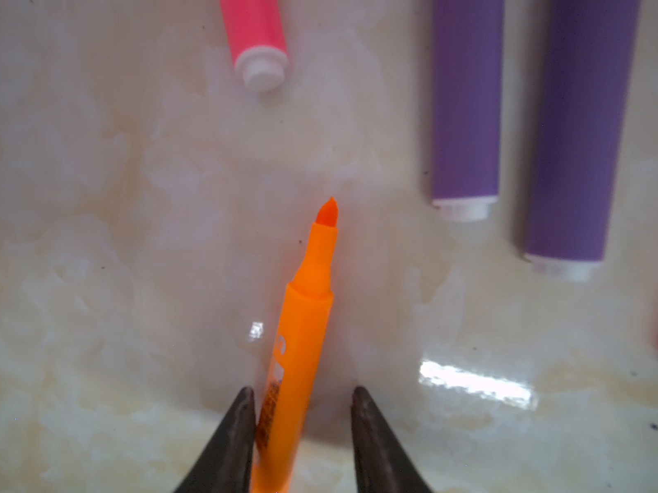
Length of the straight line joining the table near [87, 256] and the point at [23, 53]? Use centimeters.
Just about 6.5 centimeters.
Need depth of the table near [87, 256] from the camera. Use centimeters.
It's about 9.1 centimeters away.
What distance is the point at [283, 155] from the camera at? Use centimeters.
Depth: 8.2 centimeters.
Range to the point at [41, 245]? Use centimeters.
Somewhere near 9.1 centimeters.
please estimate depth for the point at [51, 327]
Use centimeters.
9.7 centimeters.
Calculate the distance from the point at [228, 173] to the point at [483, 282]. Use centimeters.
Close to 8.2 centimeters.
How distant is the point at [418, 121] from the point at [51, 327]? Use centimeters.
roughly 14.7 centimeters
